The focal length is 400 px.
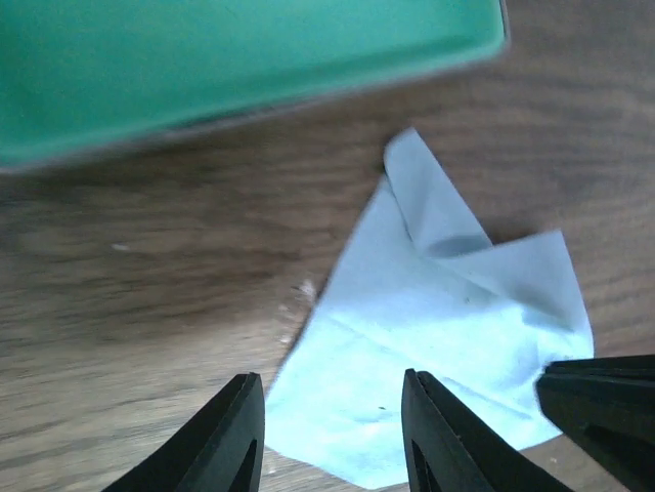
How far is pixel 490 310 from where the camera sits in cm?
16.5

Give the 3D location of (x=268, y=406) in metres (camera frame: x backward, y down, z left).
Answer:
(-0.138, 0.054, 0.022)

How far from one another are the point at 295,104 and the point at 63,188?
74 mm

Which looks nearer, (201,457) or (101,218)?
(201,457)

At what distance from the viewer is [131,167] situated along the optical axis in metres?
0.119

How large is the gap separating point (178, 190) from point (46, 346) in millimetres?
59

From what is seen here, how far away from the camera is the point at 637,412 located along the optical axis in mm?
92

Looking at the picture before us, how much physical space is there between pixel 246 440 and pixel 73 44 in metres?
0.113

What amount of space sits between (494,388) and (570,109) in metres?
0.123

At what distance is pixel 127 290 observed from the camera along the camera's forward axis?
4.77 inches

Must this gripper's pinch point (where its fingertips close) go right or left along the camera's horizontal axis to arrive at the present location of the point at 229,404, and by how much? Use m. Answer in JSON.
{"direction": "left", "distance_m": 0.020}

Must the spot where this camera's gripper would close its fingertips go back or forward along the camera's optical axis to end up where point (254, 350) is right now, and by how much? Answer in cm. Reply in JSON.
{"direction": "forward", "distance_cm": 4.0}

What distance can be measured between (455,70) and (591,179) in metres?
0.082

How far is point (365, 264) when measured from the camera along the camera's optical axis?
14.5 centimetres

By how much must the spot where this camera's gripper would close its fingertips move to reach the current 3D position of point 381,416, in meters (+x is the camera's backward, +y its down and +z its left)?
(-0.058, 0.029, -0.018)

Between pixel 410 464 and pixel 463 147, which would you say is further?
pixel 463 147

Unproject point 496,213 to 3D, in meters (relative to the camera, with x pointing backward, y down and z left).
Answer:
(-0.161, -0.014, -0.067)

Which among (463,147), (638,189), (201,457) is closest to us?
(201,457)

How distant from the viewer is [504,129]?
159mm

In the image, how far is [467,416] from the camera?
68 millimetres

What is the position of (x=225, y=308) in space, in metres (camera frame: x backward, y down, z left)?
(-0.131, 0.019, 0.035)

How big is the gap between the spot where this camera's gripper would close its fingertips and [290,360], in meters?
0.047

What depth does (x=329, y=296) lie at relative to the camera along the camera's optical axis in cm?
14.2

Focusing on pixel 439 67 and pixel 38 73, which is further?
pixel 439 67

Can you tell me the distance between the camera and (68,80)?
11.0 cm

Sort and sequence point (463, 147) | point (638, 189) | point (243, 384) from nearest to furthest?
point (243, 384) → point (463, 147) → point (638, 189)
